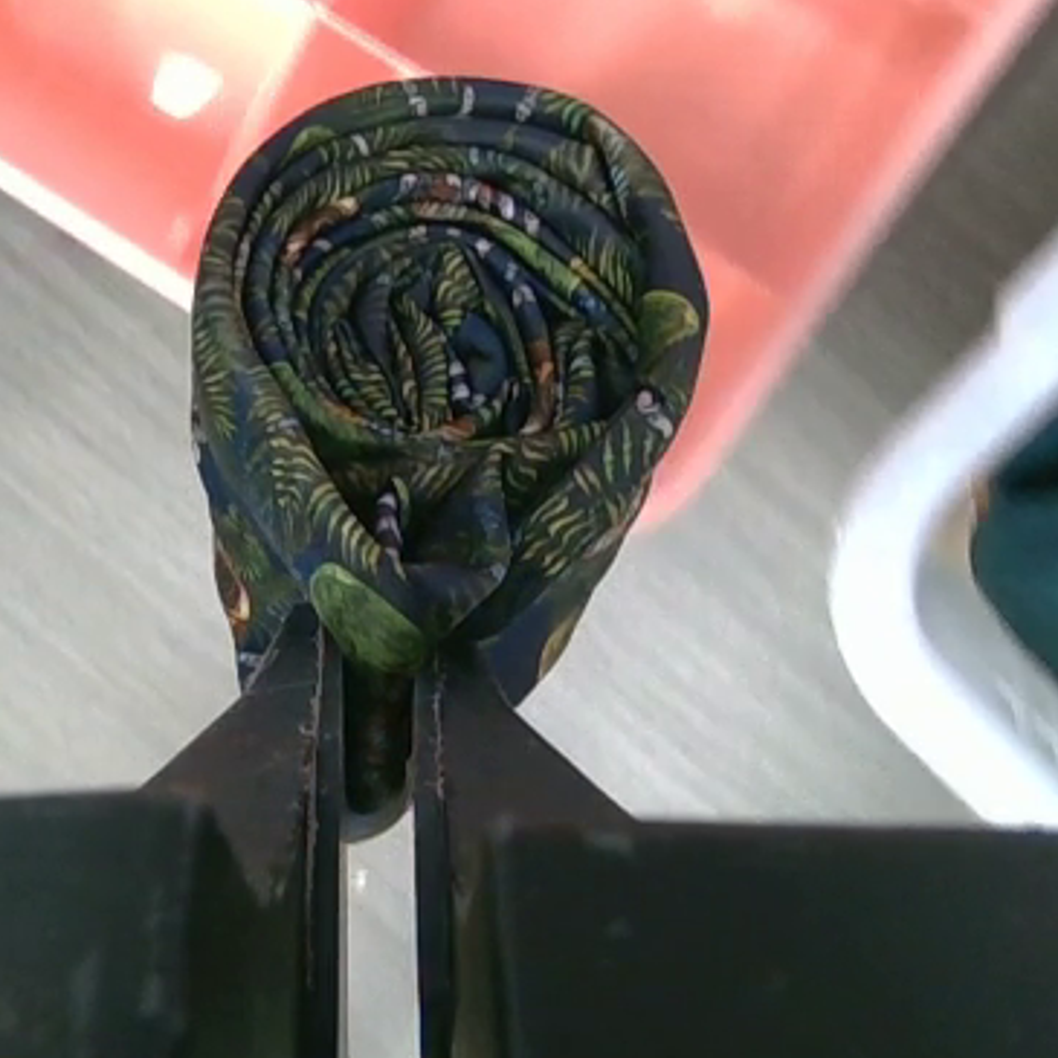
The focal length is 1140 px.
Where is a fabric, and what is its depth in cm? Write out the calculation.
Position in the image: (450, 317)
Edges: (196, 304), (631, 522)
Size in the image = sqrt((631 - 196)**2 + (522 - 304)**2) = 487 px
Actual size ~ 6.0 cm
Depth = focal length * actual size / size in the image = 1140 * 6.0 / 487 = 14.0 cm
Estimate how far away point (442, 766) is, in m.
0.088
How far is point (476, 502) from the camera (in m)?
0.130
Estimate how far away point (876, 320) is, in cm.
28.7
